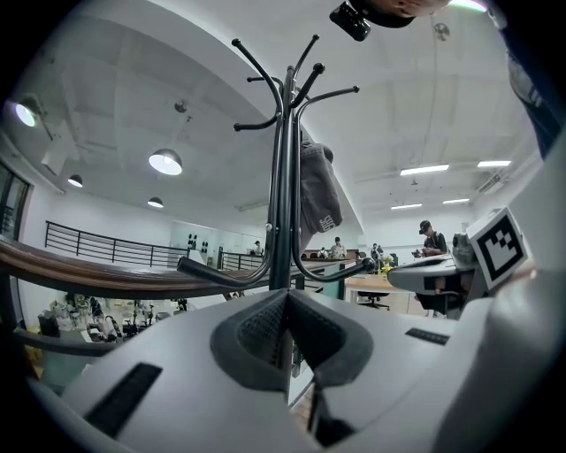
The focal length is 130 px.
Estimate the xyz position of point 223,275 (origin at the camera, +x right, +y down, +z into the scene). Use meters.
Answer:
(-0.058, 0.047, 0.114)

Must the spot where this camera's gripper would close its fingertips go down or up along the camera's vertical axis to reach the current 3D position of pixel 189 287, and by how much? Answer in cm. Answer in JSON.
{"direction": "down", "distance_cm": 12.2}

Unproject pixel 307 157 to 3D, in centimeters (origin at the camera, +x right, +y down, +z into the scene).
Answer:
(4.0, -12.4, 22.6)

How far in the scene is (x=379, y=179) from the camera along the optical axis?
11.187ft

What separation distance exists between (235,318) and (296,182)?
0.198 meters

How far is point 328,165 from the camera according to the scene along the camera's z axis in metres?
0.231

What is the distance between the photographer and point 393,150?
2.349m

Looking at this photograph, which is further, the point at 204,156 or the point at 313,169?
the point at 204,156

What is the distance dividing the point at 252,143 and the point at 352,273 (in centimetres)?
315.6

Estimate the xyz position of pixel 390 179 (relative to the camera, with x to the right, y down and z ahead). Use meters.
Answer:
(3.210, -1.429, 3.325)

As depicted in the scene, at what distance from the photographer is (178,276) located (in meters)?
0.300

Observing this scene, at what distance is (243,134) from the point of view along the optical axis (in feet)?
7.673

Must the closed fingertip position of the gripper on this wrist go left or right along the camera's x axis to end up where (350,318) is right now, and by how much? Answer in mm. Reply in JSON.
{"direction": "right", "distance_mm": 28}

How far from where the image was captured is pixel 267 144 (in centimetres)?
263.8

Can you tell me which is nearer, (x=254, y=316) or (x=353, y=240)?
(x=254, y=316)

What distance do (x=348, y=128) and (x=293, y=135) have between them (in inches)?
110.07

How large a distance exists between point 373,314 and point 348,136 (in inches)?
124.18

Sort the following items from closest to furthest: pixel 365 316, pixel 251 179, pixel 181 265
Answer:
pixel 365 316 < pixel 181 265 < pixel 251 179

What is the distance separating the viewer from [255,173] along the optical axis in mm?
3658

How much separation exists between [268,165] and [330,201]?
347.9 centimetres

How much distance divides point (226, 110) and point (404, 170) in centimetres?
365.7

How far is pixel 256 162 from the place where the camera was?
10.417 ft

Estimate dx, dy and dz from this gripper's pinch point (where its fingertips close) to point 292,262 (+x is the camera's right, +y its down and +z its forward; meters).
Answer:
(0.003, 0.000, 0.082)

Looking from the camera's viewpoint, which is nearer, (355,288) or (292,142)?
(292,142)

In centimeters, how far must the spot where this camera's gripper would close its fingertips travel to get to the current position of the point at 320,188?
17.6

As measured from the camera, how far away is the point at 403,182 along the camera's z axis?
3.332m

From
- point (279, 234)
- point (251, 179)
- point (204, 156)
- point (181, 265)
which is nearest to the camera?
point (181, 265)
